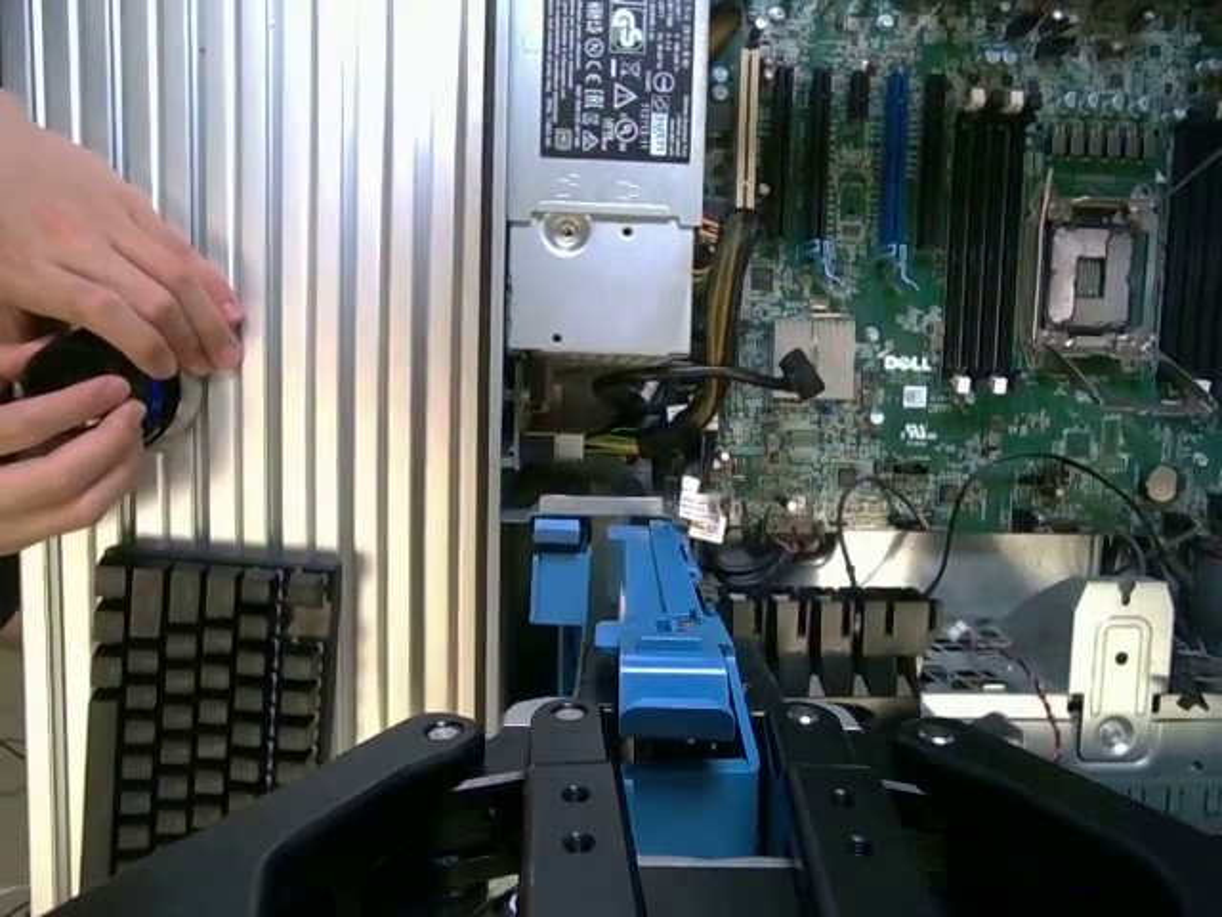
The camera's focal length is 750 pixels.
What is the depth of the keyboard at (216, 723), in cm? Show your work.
Physical size ~ 12.2 cm
Edge pixels: (90, 717), (327, 729)
Apparent size = sqrt((327 - 90)**2 + (729 - 717)**2) = 237 px
Distance from the camera = focal length * physical size / apparent size = 750 * 12.2 / 237 = 38.6 cm
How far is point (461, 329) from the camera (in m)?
0.423
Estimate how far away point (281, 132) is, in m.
0.410
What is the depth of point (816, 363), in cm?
40.4
